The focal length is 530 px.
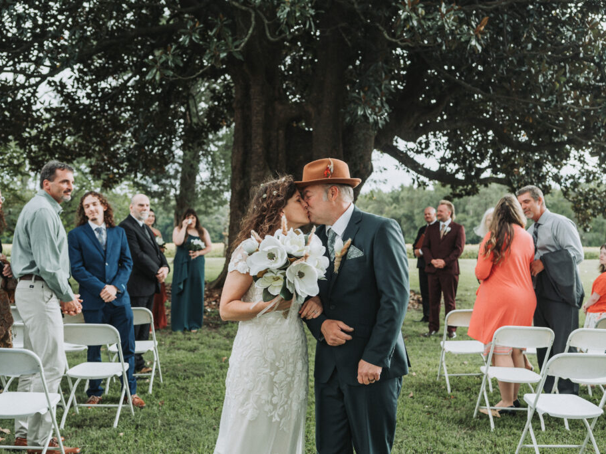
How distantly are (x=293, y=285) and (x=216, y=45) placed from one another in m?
6.07

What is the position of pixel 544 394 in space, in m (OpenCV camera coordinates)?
(1.97, 1.37, 4.25)

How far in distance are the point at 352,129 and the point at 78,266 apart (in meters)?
7.08

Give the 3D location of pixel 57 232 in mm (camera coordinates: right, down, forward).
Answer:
(-2116, 52, 4597)

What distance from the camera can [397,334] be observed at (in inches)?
115

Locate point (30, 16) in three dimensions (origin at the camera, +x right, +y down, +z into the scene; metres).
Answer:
(-4.26, -3.31, 8.37)

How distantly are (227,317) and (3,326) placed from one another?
2.81m

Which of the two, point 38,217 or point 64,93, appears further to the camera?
point 64,93

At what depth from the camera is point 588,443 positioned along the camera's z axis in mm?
4657

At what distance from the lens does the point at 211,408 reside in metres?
5.65

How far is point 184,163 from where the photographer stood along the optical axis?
84.5 ft

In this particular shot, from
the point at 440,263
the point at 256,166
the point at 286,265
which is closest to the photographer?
the point at 286,265

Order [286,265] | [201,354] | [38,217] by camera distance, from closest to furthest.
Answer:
[286,265] → [38,217] → [201,354]

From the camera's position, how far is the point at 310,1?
24.3 ft

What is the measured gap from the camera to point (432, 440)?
4.81m

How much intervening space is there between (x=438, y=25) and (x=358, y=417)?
6249 mm

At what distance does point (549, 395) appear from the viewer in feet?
14.2

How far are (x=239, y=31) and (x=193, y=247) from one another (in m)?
4.20

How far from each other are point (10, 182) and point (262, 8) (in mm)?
14828

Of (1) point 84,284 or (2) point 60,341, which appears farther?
(1) point 84,284

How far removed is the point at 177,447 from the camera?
15.3 ft

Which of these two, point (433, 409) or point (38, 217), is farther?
point (433, 409)

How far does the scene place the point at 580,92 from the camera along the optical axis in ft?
32.0
